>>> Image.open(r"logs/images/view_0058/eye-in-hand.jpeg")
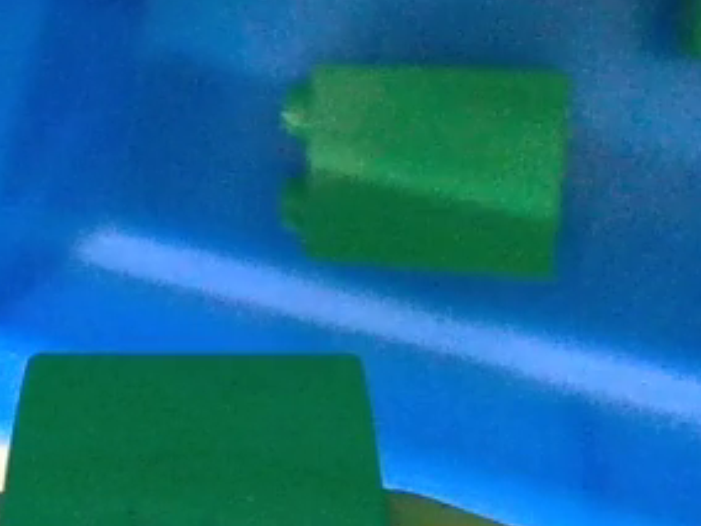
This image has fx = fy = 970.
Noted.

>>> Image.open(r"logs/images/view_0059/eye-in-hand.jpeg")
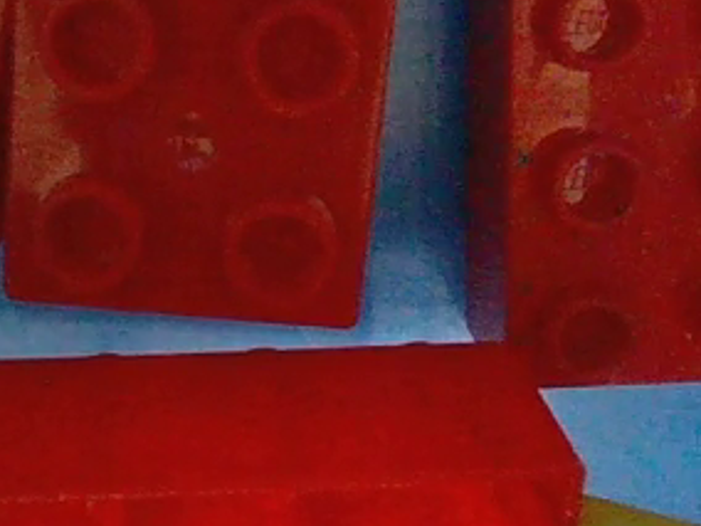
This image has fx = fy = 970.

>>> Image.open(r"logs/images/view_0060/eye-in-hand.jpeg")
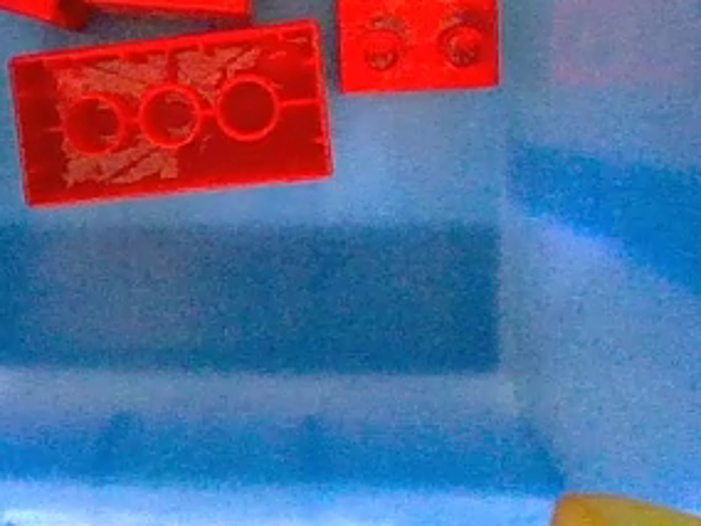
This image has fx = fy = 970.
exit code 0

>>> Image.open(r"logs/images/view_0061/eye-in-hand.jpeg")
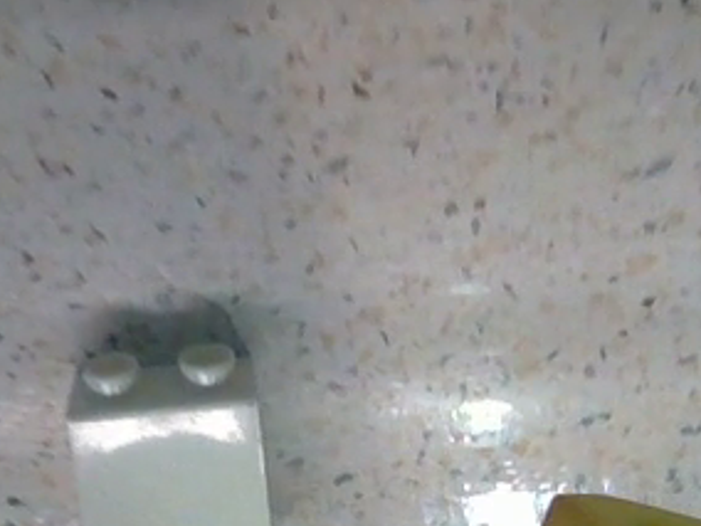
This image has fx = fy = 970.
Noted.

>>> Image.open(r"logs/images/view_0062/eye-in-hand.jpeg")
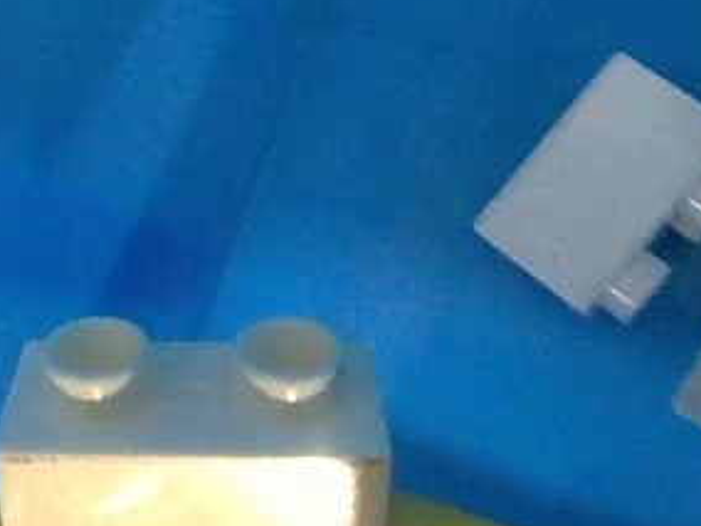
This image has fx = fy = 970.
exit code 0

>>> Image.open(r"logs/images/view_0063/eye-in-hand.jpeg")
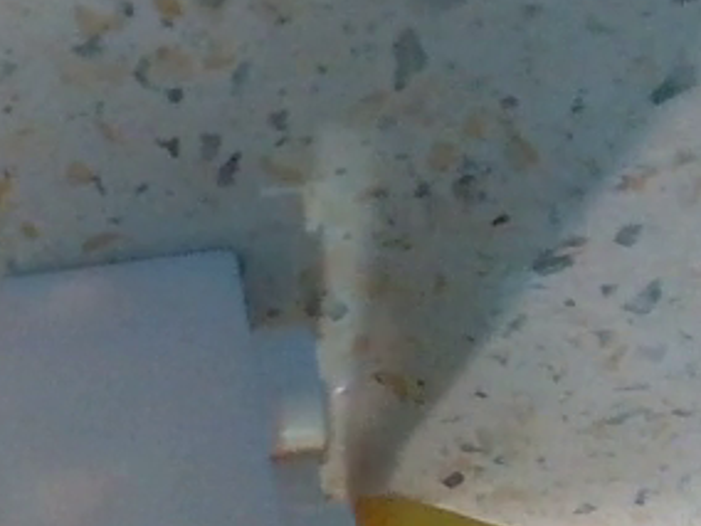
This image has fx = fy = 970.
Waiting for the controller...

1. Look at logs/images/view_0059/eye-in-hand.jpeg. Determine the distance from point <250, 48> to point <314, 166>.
Approx. 12 millimeters.
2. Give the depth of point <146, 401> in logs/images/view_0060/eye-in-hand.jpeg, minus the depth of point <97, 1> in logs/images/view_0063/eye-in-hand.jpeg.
158 millimeters.
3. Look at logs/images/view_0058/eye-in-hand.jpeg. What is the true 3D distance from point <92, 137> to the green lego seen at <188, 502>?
Approx. 94 millimeters.
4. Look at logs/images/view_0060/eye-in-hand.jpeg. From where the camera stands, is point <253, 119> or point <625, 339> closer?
Point <625, 339>.
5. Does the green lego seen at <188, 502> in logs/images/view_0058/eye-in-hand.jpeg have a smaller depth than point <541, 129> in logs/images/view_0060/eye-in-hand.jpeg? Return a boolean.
True
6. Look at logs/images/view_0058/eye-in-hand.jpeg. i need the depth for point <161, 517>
Approx. 77 millimeters.
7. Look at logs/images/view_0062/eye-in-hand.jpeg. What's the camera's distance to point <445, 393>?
Approx. 173 millimeters.
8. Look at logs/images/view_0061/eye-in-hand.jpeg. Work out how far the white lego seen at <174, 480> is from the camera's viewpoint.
Approx. 159 millimeters.
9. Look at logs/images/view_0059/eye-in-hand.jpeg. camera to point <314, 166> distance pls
Approx. 82 millimeters.
